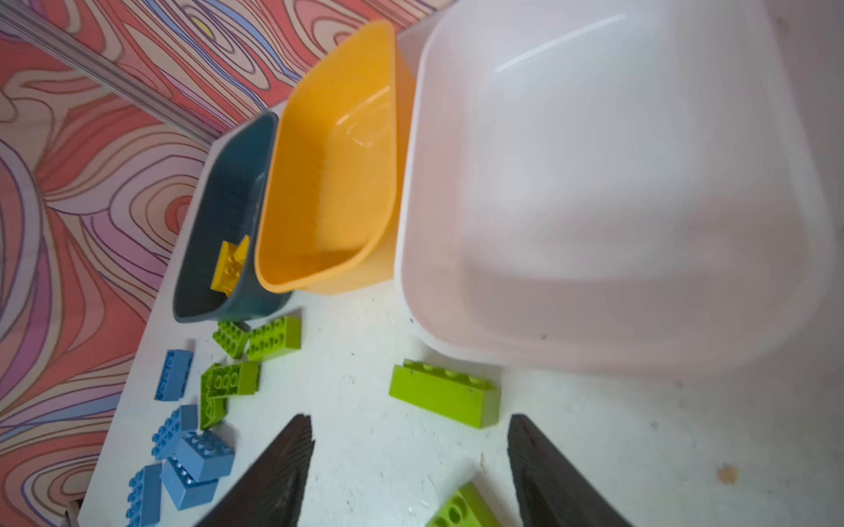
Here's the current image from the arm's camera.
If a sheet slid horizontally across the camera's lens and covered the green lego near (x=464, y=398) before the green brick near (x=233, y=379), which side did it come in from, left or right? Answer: Right
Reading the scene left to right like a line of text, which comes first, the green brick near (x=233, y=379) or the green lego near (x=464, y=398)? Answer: The green brick
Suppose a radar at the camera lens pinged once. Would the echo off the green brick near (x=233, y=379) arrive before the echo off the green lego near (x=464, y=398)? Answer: No
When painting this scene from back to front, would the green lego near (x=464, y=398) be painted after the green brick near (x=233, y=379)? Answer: Yes
